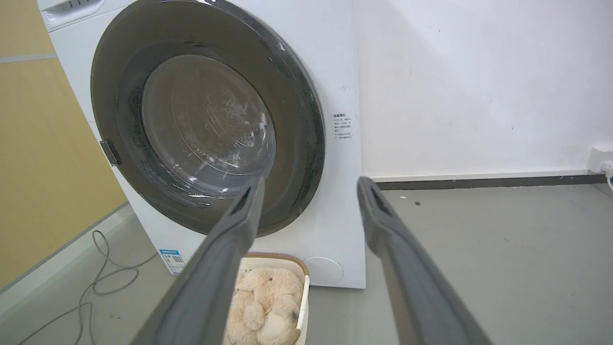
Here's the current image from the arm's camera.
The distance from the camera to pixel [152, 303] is 69 centimeters.
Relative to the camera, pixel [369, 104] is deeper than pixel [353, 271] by 30 centimeters.
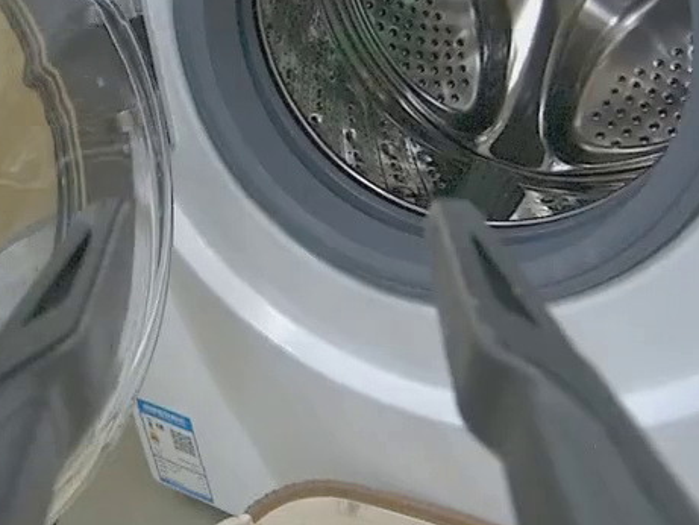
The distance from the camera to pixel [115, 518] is 78 centimeters.
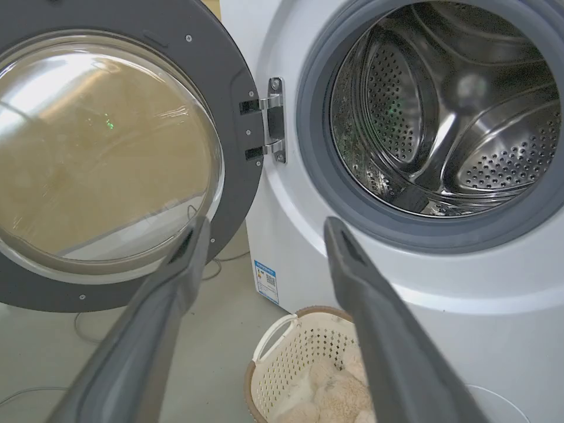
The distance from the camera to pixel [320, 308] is 54 centimeters.
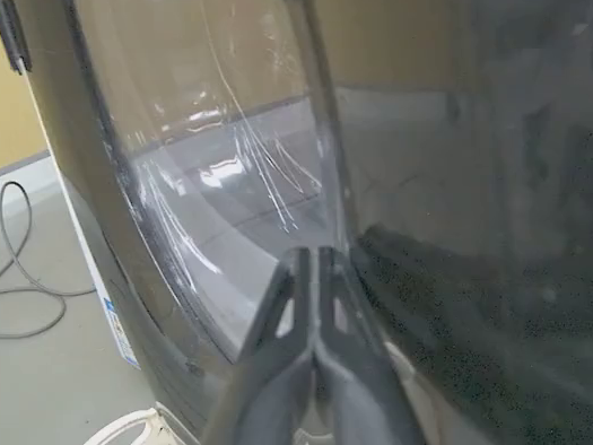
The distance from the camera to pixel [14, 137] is 112 centimeters.
